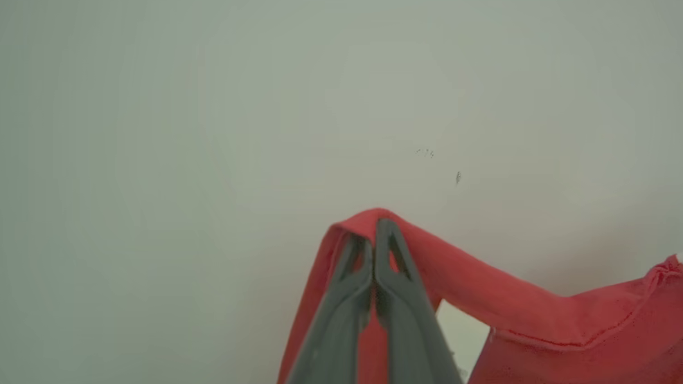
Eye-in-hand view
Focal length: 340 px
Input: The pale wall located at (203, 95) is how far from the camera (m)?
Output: Around 0.263 metres.
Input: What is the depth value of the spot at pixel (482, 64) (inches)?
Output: Around 11.6 inches.
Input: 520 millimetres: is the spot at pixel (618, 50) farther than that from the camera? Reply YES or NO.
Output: NO.
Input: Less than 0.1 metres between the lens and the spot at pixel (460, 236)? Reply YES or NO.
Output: NO.
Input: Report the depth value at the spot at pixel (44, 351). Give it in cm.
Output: Around 20.6 centimetres.
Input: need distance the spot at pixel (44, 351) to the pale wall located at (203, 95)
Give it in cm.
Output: Around 19.5 centimetres.
